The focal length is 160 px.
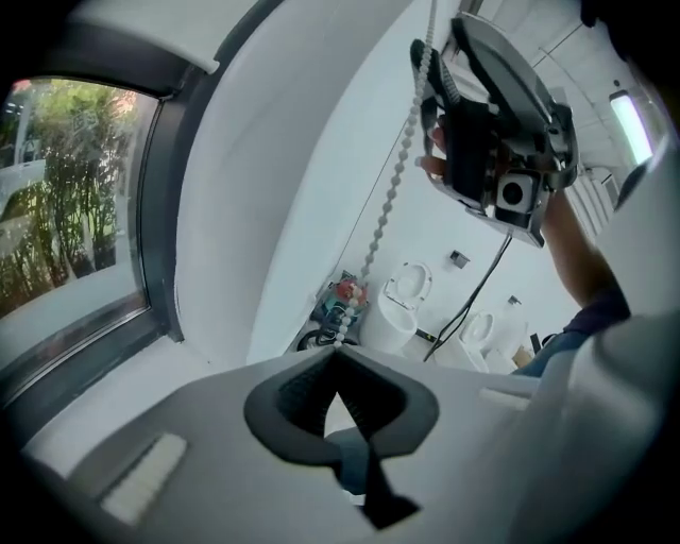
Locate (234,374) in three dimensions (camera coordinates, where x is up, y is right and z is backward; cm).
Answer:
(-5.2, -5.0, -6.3)

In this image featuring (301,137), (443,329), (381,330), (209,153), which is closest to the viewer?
(301,137)

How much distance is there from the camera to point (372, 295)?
1537mm

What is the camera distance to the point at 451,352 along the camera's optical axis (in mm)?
1622

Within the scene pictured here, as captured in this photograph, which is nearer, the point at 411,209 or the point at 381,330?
the point at 381,330

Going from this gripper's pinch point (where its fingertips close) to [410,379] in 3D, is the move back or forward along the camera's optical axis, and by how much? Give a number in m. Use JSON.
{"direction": "back", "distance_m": 0.048}

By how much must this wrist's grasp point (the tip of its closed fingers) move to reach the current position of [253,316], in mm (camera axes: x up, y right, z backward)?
(-21, -138, -123)

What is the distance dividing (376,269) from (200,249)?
1628mm

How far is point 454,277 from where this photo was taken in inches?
63.25

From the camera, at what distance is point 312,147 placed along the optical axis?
0.140 metres

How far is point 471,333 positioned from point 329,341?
1774mm

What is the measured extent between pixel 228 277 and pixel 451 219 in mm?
1913

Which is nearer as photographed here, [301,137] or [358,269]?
[301,137]

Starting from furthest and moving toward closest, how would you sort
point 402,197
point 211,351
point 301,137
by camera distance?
1. point 402,197
2. point 211,351
3. point 301,137

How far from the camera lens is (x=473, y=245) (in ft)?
4.786

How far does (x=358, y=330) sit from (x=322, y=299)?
44.2 centimetres

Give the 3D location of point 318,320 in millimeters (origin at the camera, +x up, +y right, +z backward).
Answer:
(-441, -149, -1343)

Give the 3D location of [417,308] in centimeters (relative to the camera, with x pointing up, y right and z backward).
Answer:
(-39.1, 80.8, -146.7)

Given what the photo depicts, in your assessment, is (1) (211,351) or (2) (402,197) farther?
(2) (402,197)

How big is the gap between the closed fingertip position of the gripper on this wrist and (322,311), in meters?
1.290

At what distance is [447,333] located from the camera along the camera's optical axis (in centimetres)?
177.1

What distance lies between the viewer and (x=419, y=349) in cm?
168.8

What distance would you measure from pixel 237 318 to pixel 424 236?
1750 mm

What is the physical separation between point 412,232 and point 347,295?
966 mm

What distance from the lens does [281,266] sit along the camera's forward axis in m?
0.224

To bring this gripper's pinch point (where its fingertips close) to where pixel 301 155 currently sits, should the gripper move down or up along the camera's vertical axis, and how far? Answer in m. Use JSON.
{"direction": "up", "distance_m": 0.172}

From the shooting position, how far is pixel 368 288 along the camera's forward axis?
1707mm
